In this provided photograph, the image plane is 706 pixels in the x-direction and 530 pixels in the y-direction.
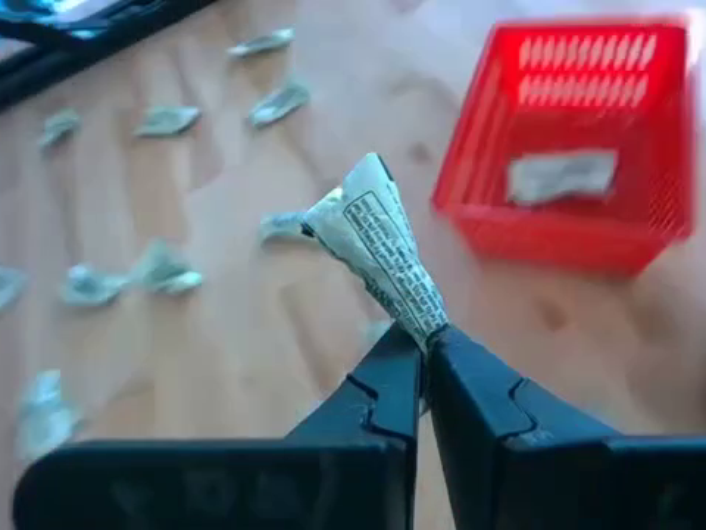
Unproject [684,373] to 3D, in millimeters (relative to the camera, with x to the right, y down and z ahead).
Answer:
(152, 49, 207)

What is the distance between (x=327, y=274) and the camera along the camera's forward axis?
0.299 m

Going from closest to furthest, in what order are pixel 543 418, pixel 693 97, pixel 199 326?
1. pixel 543 418
2. pixel 693 97
3. pixel 199 326

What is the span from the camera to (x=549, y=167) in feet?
0.917

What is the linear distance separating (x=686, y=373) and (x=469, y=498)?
188 mm

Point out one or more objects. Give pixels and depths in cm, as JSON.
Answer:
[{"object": "Stevia sachet", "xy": [383, 243], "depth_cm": 9.9}]

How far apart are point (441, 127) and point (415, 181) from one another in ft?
0.170

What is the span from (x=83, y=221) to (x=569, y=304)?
0.371 m

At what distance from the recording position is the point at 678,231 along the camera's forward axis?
183 millimetres

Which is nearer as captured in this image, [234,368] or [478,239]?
[478,239]

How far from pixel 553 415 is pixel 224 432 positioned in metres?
0.233

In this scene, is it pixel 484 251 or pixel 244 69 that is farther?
pixel 244 69

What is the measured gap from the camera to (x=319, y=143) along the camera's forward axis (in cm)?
36.7

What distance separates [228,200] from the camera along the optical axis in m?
0.363

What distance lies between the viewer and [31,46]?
0.568 m

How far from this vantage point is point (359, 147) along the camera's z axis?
35.1 centimetres

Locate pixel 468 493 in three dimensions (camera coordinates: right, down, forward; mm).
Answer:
(19, 37, 76)

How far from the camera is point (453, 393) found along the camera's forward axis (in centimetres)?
8.1
